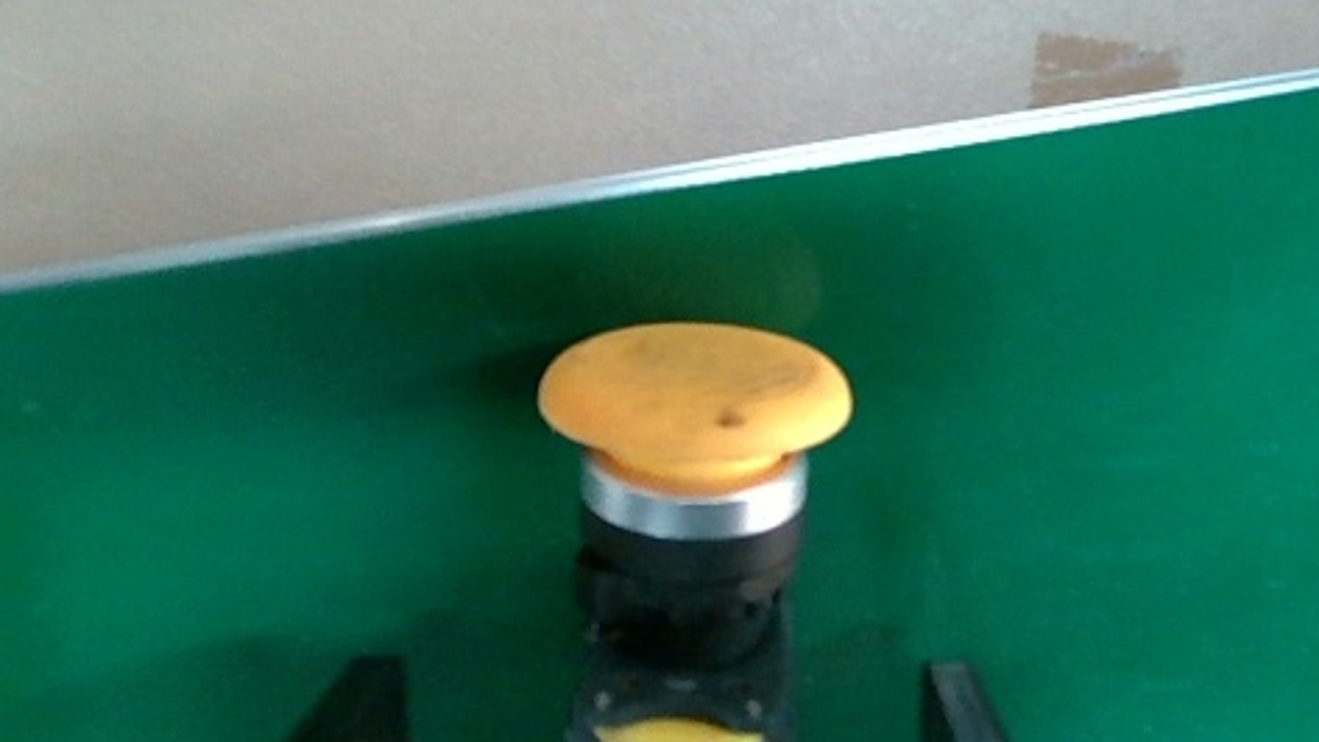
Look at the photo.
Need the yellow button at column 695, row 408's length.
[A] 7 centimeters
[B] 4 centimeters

B

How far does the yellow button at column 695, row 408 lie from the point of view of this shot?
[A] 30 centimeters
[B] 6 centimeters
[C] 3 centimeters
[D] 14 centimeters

D

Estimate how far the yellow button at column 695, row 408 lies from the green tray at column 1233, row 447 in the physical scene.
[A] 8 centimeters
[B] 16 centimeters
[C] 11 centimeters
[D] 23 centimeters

A

